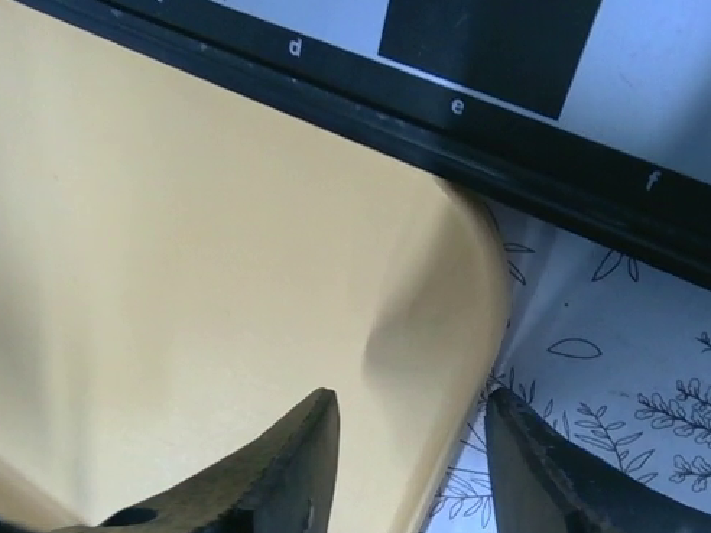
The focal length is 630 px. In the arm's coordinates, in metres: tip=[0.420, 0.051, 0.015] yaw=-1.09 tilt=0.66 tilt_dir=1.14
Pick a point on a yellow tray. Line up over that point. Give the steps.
Yellow tray: pixel (139, 259)
Where the gripper would land: (427, 386)
Gap right in the image ≈ -0.095 m
Gap up in the image ≈ 0.023 m
Image right, in the arm's axes = (cos(yaw), sin(yaw)) = (cos(-1.09), sin(-1.09)) = (0.462, -0.887)
Image up, in the arm's axes = (-sin(yaw), cos(yaw)) = (0.887, 0.462)
Move = gap right × image right + gap up × image up = -0.095 × (0.462, -0.887) + 0.023 × (0.887, 0.462) = (-0.023, 0.095) m
New position = tip + move = (0.420, 0.051) + (-0.023, 0.095) = (0.397, 0.146) m
Length of the move = √((-0.023)² + 0.095²) = 0.098 m
Lined up already (within 0.02 m)? 0.098 ≥ 0.02, so no
